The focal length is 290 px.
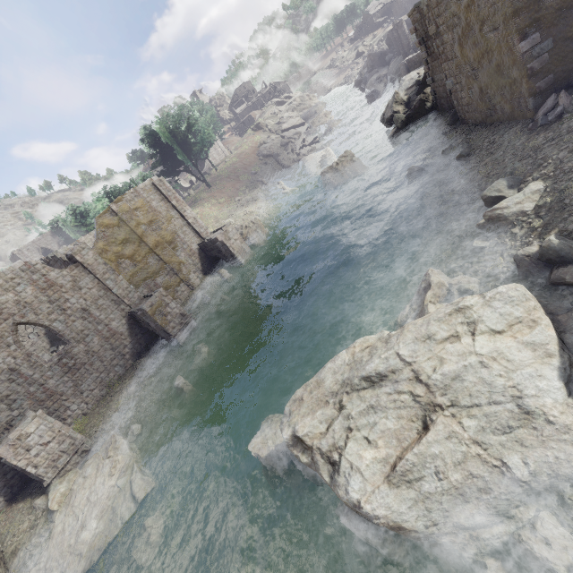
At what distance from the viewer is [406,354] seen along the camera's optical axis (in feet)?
22.5

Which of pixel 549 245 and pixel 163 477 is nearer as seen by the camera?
pixel 549 245

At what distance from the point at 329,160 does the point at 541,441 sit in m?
33.5

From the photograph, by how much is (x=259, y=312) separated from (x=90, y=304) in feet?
39.8

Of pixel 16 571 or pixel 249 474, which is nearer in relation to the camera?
pixel 249 474

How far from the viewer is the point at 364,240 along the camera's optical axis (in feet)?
60.4

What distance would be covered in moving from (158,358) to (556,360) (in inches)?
847

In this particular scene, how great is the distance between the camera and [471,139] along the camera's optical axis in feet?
51.2

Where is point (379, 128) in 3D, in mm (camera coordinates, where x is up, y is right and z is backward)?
(18770, 11007, -34031)

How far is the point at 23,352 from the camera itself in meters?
17.4

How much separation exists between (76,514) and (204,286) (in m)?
16.9

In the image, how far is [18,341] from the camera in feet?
57.0

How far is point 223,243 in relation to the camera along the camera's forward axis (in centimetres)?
2609

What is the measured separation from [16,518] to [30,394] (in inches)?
244

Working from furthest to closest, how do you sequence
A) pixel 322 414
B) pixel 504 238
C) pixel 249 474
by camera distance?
pixel 249 474
pixel 504 238
pixel 322 414

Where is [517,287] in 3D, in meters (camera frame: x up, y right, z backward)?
(-0.03, 5.46, -6.79)

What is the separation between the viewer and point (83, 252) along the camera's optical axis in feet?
67.1

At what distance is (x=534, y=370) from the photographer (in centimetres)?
606

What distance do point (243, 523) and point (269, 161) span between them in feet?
178

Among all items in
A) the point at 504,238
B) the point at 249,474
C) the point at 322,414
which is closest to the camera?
the point at 322,414

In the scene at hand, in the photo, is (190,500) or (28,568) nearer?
(190,500)

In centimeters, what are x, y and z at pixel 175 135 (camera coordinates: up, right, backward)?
(2297, -1684, -4362)

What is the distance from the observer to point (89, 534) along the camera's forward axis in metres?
11.9
